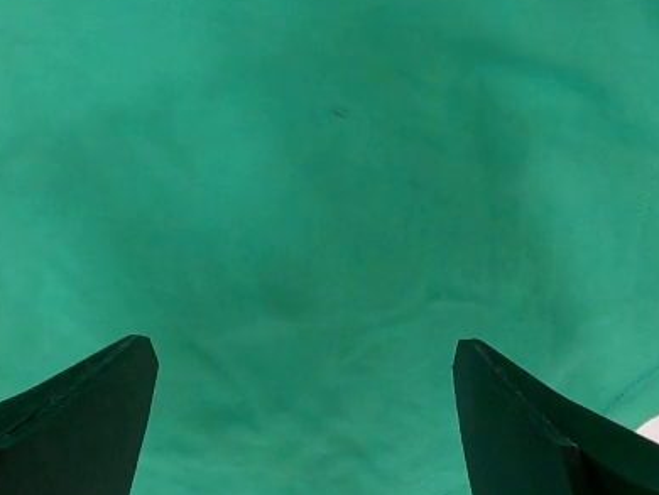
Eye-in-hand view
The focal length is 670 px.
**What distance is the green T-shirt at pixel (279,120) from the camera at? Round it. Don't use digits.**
Eighteen centimetres.

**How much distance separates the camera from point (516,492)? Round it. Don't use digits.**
Ten centimetres.

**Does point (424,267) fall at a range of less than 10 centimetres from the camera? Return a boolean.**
False

